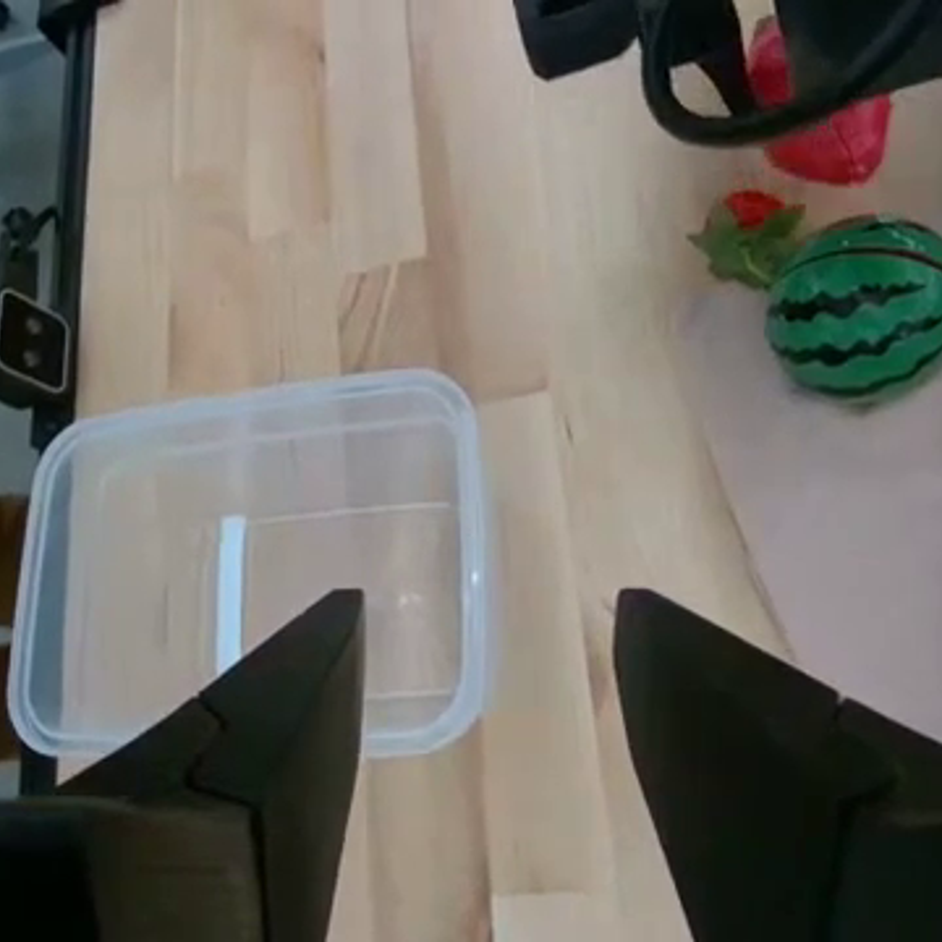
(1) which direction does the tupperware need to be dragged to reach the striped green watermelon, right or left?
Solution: Right
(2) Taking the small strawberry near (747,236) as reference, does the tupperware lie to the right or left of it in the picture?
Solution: Left
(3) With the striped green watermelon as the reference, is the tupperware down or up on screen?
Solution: Down
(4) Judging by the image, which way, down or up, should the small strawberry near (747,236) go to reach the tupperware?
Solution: Down
